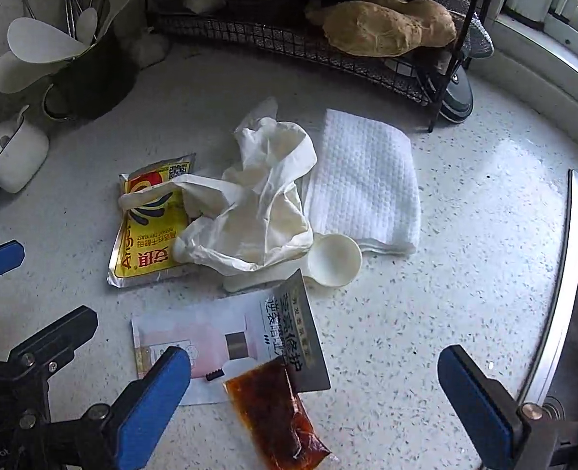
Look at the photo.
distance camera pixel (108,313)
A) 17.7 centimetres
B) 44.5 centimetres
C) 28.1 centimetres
A) 17.7 centimetres

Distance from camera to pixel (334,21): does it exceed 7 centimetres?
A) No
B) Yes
B) Yes

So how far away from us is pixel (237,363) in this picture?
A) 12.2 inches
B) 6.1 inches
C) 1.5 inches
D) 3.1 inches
B) 6.1 inches

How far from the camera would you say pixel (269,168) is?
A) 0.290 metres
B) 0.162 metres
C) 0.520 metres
B) 0.162 metres

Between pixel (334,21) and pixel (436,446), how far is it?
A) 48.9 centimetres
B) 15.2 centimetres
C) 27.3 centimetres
C) 27.3 centimetres

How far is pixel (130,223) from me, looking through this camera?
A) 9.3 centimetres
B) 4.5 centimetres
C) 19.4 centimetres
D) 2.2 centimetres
C) 19.4 centimetres

